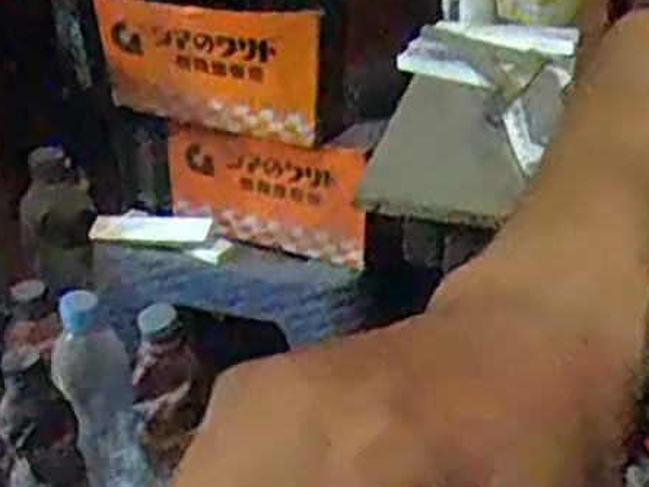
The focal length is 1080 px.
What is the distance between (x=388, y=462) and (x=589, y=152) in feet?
0.662

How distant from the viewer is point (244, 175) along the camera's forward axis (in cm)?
87.7

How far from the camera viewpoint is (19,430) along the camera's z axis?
0.839 meters

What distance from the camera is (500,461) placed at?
21.0 cm

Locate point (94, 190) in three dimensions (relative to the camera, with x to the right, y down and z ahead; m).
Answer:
(-0.212, -0.049, 0.983)

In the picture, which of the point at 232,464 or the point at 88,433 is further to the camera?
the point at 88,433

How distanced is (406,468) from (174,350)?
2.263ft

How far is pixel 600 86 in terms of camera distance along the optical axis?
40.1 centimetres

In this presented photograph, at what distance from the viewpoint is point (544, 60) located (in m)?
0.711

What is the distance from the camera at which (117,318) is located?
35.30 inches

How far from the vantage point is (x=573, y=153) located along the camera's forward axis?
1.222 ft

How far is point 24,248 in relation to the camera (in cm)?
94.3

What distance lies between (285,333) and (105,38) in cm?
28.1

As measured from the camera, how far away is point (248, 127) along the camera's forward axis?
847 mm

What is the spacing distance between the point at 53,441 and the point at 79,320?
0.100 meters

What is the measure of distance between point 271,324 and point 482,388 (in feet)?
2.208

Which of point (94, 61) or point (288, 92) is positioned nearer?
point (288, 92)

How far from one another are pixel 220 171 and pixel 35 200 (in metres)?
0.186

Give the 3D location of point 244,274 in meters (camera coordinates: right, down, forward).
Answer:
(-0.067, 0.026, 0.898)

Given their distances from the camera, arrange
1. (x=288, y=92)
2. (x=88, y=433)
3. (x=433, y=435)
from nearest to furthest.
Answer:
(x=433, y=435), (x=288, y=92), (x=88, y=433)

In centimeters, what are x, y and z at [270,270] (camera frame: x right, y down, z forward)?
(-4.5, 2.2, 89.2)

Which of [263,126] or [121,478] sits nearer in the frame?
[263,126]

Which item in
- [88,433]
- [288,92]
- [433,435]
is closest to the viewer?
[433,435]
